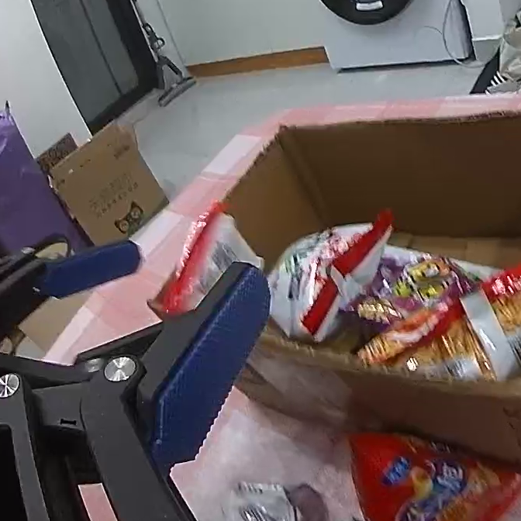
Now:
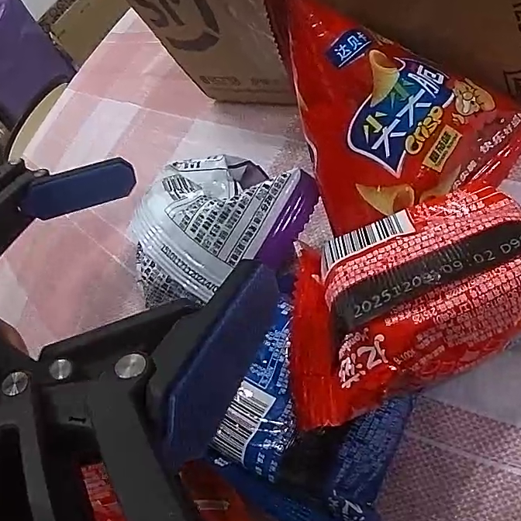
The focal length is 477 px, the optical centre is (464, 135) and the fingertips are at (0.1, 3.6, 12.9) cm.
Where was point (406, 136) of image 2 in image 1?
[436, 514]
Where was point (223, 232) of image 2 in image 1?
out of view
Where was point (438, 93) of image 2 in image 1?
[459, 487]
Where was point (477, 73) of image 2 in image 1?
[486, 456]
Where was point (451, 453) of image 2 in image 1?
out of view
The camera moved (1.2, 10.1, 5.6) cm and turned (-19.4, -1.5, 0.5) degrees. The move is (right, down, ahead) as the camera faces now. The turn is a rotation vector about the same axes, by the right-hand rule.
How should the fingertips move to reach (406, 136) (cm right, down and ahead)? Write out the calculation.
In image 1: (436, 514)
Lens distortion: too large to triangulate
Depth by eye ≈ 14.5 cm
Right of the camera = (x − centre x) × depth ÷ focal length = (406 − 464) × 14.5 ÷ 477 = -1.8 cm
Down from the camera = (y − centre y) × depth ÷ focal length = (136 − 135) × 14.5 ÷ 477 = 0.0 cm
Offset = (right, down, depth) − fingertips = (-1.8, 0.0, 14.5) − (0.1, 3.6, 12.9) = (-1.9, -3.6, 1.6) cm
Would the fingertips close on that exact spot? no
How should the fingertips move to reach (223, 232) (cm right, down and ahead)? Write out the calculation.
In image 1: out of view, so can't triangulate
Depth by eye ≈ 13.8 cm
Right of the camera ≈ -7.8 cm
Down from the camera ≈ 3.1 cm
Offset = (right, down, depth) − fingertips = (-7.8, 3.1, 13.8) − (0.1, 3.6, 12.9) = (-7.9, -0.5, 0.9) cm
Would the fingertips close on that exact spot? no
